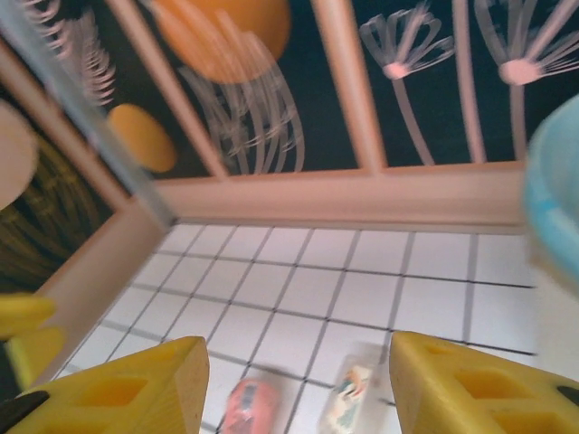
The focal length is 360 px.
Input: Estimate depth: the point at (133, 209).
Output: 0.917 meters
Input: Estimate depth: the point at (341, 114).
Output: 0.572 meters
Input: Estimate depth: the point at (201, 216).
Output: 0.937 meters
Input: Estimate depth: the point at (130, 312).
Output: 0.749 meters
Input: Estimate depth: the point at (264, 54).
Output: 0.551 meters
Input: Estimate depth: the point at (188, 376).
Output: 0.079 meters
